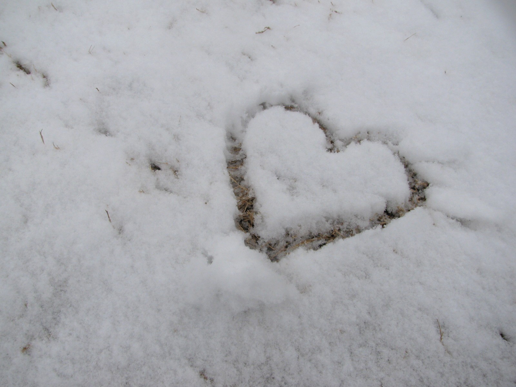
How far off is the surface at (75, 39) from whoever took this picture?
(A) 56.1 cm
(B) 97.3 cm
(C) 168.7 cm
(A)
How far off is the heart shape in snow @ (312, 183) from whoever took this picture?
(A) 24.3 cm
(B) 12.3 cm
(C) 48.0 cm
(C)
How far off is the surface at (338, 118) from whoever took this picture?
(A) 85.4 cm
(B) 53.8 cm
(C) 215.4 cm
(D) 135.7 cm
(B)
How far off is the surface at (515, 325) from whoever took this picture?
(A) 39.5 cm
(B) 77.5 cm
(A)
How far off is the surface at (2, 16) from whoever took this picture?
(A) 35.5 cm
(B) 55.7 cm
(B)
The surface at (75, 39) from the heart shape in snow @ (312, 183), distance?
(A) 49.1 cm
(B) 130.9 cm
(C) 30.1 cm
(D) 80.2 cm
(A)
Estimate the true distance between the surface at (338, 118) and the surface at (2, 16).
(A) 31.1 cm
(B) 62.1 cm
(B)
